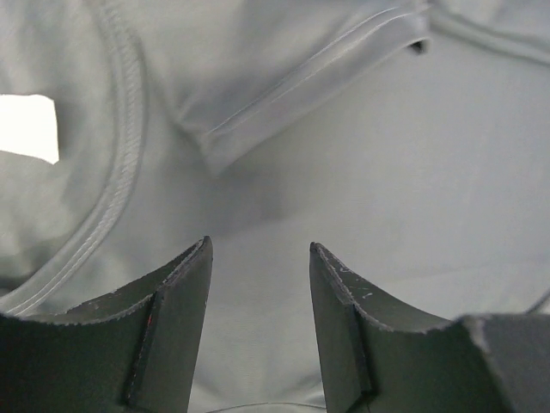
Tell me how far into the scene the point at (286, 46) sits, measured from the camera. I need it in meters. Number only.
0.179
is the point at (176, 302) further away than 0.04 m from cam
yes
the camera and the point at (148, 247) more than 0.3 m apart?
no
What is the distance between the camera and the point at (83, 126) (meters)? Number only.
0.153
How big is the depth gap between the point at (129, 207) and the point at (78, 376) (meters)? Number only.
0.116
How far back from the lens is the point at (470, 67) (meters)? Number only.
0.234
